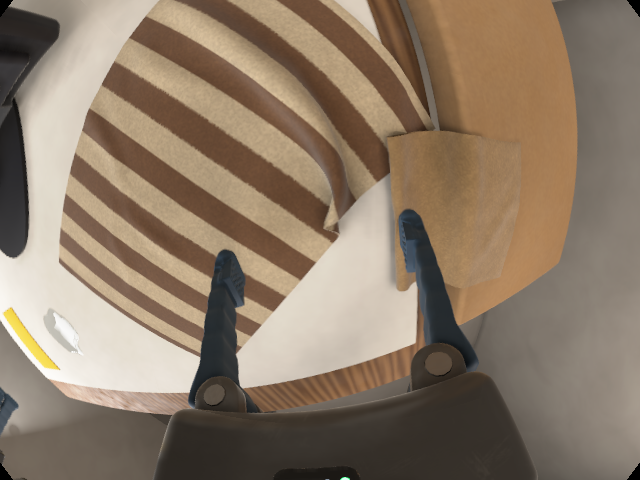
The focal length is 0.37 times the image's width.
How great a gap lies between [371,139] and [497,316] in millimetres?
1897

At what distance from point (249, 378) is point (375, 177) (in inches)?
12.35

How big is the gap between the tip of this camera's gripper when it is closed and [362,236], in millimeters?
60

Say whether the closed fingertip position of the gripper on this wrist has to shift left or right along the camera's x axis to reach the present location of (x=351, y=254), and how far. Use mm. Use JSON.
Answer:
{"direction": "right", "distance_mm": 32}

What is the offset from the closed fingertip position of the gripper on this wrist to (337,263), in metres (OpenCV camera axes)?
(0.019, 0.017, 0.051)

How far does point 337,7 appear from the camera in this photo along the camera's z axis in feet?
0.411

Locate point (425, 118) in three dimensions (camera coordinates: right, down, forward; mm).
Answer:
(98, -113, 184)

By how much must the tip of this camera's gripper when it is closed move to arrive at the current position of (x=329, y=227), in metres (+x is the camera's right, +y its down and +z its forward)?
(0.010, -0.016, 0.021)

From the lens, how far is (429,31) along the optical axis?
127 mm

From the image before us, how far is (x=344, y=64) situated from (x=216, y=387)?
218 millimetres

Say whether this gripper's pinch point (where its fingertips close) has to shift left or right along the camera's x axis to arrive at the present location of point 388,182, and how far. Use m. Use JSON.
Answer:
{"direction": "right", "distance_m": 0.063}

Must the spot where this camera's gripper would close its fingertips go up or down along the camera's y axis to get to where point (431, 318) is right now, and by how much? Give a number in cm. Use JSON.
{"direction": "down", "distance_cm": 2.5}

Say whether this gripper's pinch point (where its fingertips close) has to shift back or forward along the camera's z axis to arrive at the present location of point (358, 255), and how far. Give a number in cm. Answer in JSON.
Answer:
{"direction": "forward", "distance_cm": 5.0}

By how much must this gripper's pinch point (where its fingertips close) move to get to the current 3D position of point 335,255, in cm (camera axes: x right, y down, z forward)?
(1.7, 0.9, 4.6)

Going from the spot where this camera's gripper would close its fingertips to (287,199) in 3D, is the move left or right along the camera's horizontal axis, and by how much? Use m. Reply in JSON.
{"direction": "left", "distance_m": 0.025}

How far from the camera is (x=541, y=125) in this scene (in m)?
0.152

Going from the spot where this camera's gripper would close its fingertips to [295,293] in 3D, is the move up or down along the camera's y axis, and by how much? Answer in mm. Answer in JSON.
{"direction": "down", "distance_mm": 49}

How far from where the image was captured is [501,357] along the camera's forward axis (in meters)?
1.329

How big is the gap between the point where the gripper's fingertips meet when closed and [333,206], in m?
0.034

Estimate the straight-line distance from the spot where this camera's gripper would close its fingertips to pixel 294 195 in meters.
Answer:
0.049
